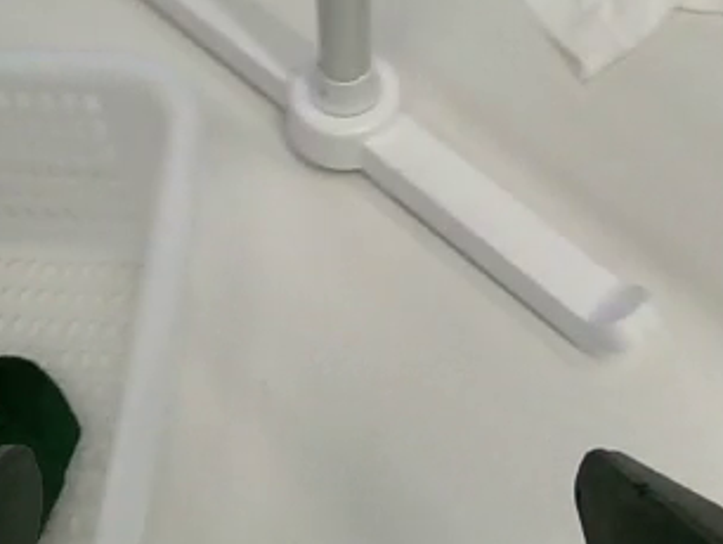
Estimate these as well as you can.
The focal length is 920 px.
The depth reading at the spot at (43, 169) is 16.9 inches.
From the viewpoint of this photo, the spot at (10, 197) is 17.6 inches away.
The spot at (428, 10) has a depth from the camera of 20.5 inches.
